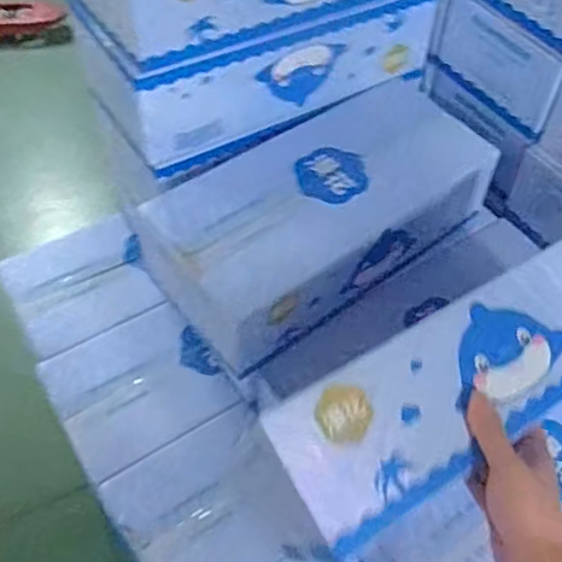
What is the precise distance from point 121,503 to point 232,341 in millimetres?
246

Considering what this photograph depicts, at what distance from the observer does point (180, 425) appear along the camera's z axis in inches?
32.43

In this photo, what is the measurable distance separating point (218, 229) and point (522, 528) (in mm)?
409

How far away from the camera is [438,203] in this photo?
778 millimetres

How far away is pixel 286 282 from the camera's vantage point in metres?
0.678

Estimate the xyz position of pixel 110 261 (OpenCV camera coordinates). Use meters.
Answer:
(-0.238, -0.028, 0.977)

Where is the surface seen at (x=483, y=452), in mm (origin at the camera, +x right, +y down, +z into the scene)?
(155, 131, 501)

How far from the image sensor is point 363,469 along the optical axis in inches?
19.07

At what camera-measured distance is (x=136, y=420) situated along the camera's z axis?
0.832 metres

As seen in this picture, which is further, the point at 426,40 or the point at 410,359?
the point at 426,40

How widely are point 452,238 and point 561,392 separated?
0.356m

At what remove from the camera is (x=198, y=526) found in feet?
2.503

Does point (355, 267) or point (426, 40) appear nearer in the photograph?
point (355, 267)

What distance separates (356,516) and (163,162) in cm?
46.4

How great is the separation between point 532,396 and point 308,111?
18.46 inches

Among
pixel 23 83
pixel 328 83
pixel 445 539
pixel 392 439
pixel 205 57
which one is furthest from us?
pixel 23 83

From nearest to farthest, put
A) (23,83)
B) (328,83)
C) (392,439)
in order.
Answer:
(392,439)
(328,83)
(23,83)

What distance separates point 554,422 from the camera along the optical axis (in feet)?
2.349

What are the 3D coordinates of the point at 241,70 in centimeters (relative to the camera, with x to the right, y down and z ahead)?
(-4.1, -23.3, 74.6)

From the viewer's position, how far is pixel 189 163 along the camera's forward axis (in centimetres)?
79.2

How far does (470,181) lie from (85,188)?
1.635 m

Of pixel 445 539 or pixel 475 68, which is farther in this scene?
pixel 475 68

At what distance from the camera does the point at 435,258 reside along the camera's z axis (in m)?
0.839
